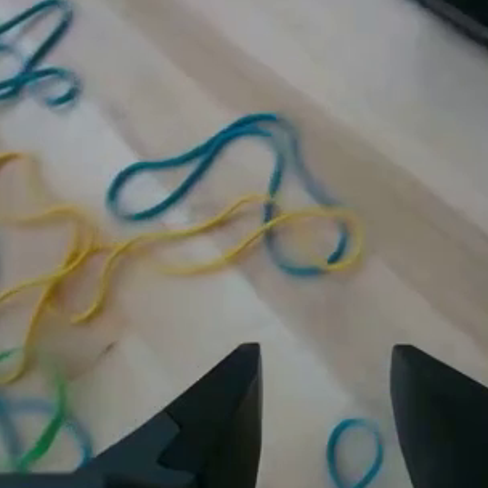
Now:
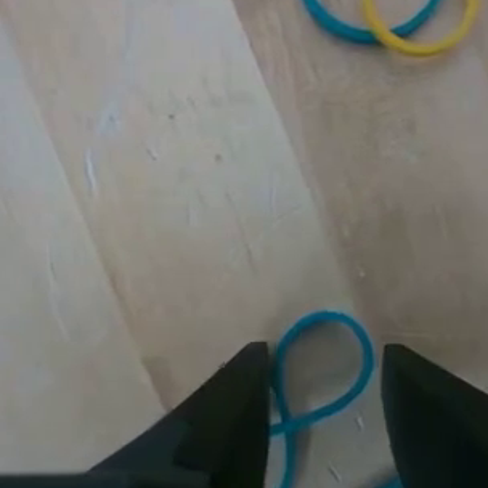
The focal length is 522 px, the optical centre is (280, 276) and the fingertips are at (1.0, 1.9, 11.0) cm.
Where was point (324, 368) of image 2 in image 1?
[356, 455]
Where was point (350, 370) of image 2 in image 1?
[370, 456]
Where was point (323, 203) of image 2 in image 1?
[320, 357]
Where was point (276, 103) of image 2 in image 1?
[281, 318]
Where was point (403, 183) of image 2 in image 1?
[358, 331]
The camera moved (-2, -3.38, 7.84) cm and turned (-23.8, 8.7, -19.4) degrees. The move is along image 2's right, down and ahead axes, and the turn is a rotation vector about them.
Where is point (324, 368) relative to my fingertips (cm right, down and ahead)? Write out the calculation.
Same point in image 1: (356, 455)
Lens distortion: small
With the camera's turn undone = (356, 455) rotated by (23.8, -8.7, 19.4) degrees = (250, 236)
Parallax in y = 236 - 368 = -132 px
Pixels from centre = 236 - 276 = -40 px
Depth = (focal length * move down - pixels from centre * move ahead) / parallax = (522 * (-3.38) - (-40) * 7.84) / (-132) = (-1764.36 - (-313.6)) / (-132) = -1450.76 / (-132) = 11.0 cm
Right of the camera = (x - centre x) * depth / focal length = (324 - 280) * 11.0 / 522 = 0.9 cm
Down from the camera = (y - centre y) * depth / focal length = (368 - 276) * 11.0 / 522 = 1.9 cm
Offset = (right, down, depth) - fingertips = (0.9, 1.9, 11.0) - (1.0, 1.9, 11.0) = (-0.1, 0.0, 0.0) cm
Between the fingers? yes
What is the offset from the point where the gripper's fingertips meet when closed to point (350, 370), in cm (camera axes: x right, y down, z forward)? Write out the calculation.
Same point in image 1: (370, 456)
Lens distortion: small
With the camera's turn undone = (370, 456) rotated by (23.8, -8.7, 19.4) degrees = (262, 241)
Parallax in y = 241 - 370 = -129 px
Pixels from centre = 241 - 276 = -35 px
Depth = (focal length * move down - pixels from centre * move ahead) / parallax = (522 * (-3.38) - (-35) * 7.84) / (-129) = (-1764.36 - (-274.4)) / (-129) = -1489.96 / (-129) = 11.6 cm
Right of the camera = (x - centre x) * depth / focal length = (350 - 280) * 11.6 / 522 = 1.6 cm
Down from the camera = (y - centre y) * depth / focal length = (370 - 276) * 11.6 / 522 = 2.1 cm
Offset = (right, down, depth) - fingertips = (1.6, 2.1, 11.6) - (1.0, 1.9, 11.0) = (0.6, 0.2, 0.6) cm
Between the fingers? maybe
